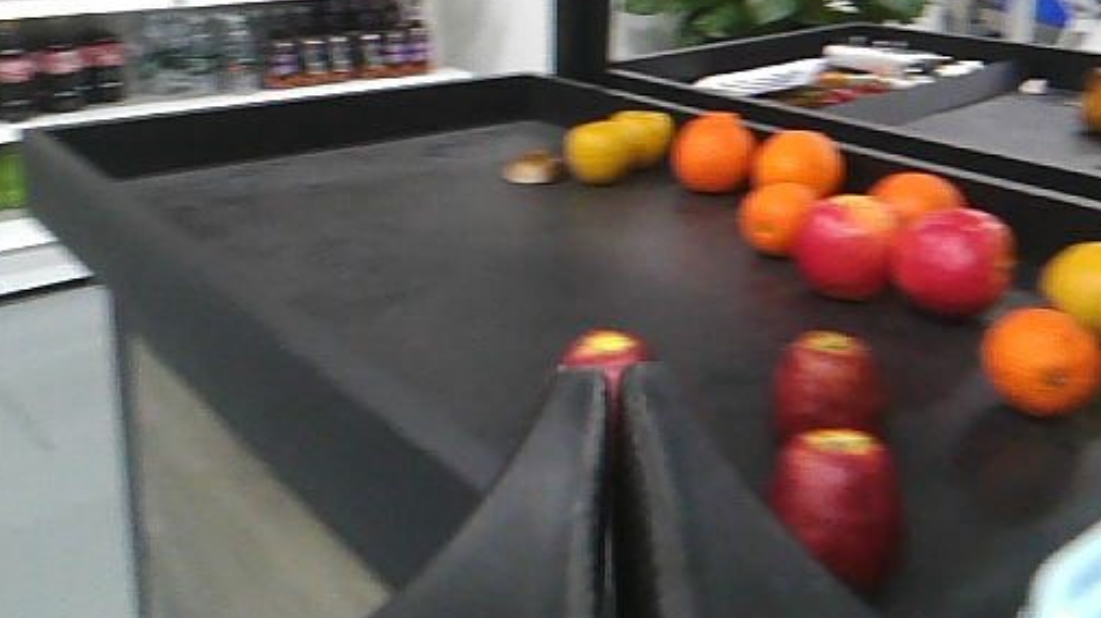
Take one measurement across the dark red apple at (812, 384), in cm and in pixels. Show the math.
Real size ≈ 6.4 cm
Edges: (773, 386), (879, 381)
Size in the image = √((879 − 773)² + (386 − 381)²) = 106 px
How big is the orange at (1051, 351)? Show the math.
Real size ≈ 7.1 cm
Edges: (1005, 398), (1079, 324)
Size in the image = √((1079 − 1005)² + (398 − 324)²) = 105 px
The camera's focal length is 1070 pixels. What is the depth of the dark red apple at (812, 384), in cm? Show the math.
Distance = focal length × real size / size in the image = 1070 × 6.4 / 106 = 64.6 cm
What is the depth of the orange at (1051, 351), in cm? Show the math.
Distance = focal length × real size / size in the image = 1070 × 7.1 / 105 = 72.4 cm
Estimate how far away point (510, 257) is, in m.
1.040
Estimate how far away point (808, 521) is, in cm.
52.4
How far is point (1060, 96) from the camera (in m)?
1.769
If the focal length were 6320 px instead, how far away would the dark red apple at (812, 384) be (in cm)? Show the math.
Distance = focal length × real size / size in the image = 6320 × 6.4 / 106 = 381.6 cm
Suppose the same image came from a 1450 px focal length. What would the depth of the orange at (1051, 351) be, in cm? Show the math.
Distance = focal length × real size / size in the image = 1450 × 7.1 / 105 = 98.0 cm
